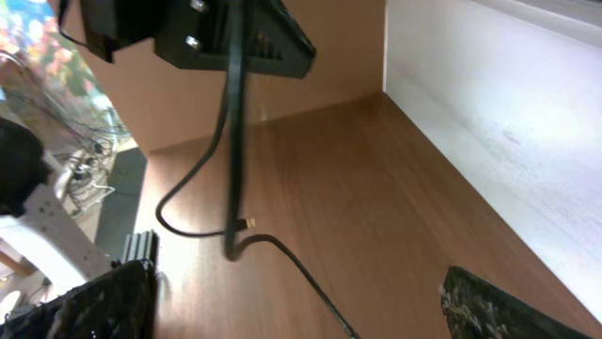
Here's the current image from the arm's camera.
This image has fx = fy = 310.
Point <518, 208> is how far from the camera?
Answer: 23.0 inches
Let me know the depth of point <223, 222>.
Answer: 28.4 inches
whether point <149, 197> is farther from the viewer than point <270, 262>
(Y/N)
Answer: Y
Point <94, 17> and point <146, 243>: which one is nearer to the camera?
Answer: point <94, 17>
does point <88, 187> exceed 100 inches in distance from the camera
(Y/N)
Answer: N
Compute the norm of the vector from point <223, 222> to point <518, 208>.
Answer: 24.4 inches
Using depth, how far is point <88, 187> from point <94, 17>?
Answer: 91.5 inches
